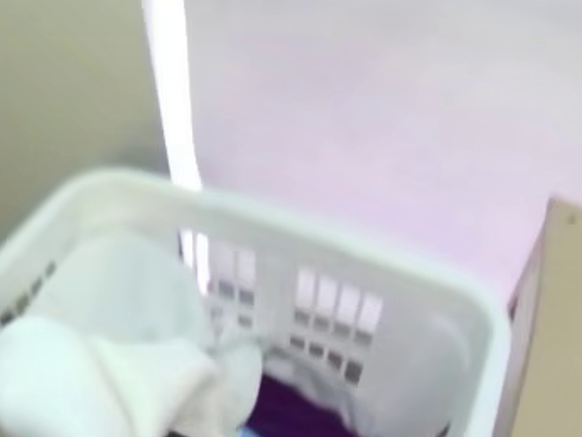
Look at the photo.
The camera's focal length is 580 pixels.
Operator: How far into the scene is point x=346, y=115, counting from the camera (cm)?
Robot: 60.8
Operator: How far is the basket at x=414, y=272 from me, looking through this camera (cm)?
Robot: 45.4
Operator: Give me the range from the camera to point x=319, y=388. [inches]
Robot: 20.7
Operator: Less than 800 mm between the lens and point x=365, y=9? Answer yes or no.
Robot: Yes.
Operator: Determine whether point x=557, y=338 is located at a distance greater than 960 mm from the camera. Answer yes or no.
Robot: No.
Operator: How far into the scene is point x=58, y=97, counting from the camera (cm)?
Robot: 71.7
